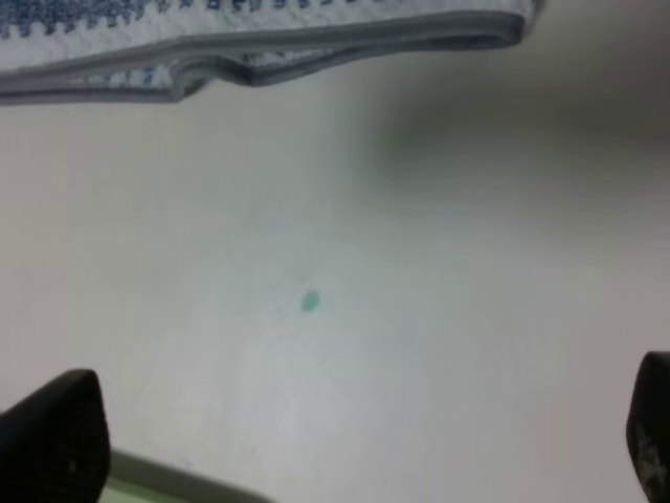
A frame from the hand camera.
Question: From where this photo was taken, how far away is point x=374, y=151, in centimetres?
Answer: Depth: 23.0 cm.

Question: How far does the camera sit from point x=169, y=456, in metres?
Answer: 0.261 m.

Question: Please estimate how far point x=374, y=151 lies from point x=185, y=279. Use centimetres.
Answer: 8.8 cm or so.

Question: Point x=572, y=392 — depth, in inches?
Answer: Somewhere near 9.3 in.

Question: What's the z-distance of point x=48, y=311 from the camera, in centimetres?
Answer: Maybe 25.6 cm.

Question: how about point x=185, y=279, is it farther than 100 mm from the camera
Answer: Yep

